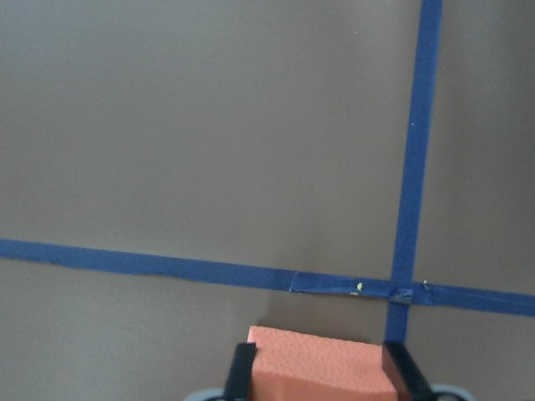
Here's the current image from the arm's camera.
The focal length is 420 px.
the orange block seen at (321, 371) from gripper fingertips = 1.1cm
